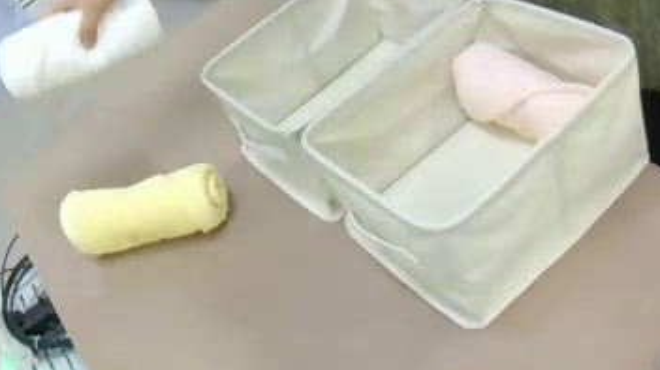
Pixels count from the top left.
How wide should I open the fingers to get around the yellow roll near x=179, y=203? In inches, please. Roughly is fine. Roughly 3 inches.
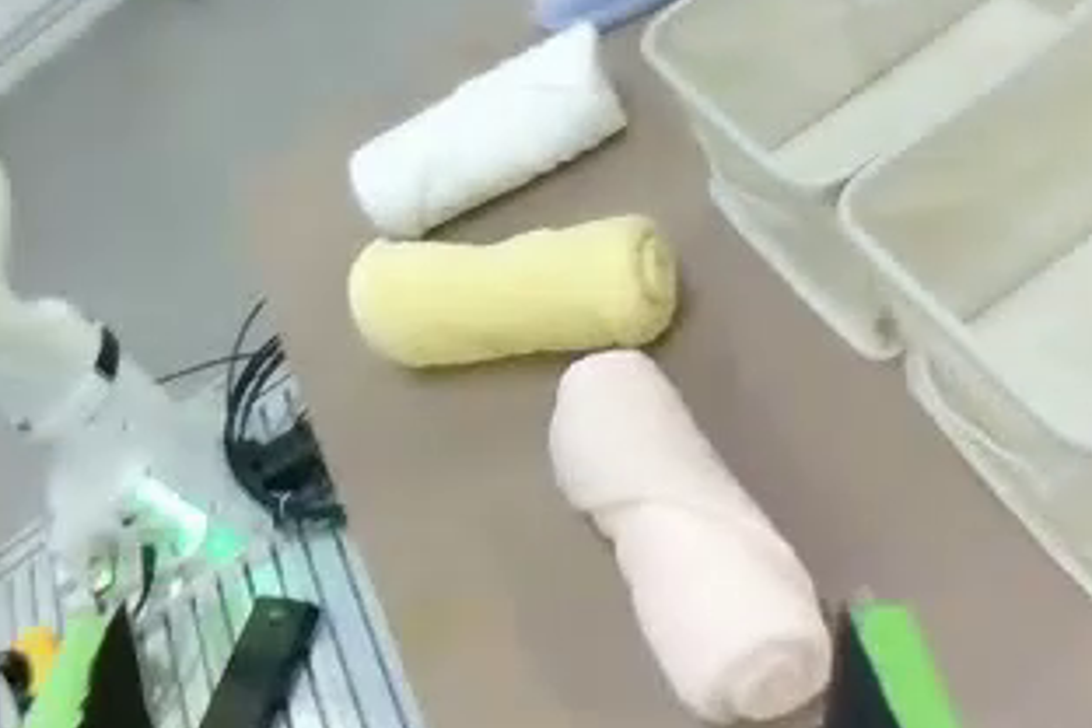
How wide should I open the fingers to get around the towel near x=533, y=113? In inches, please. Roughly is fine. Roughly 3 inches.
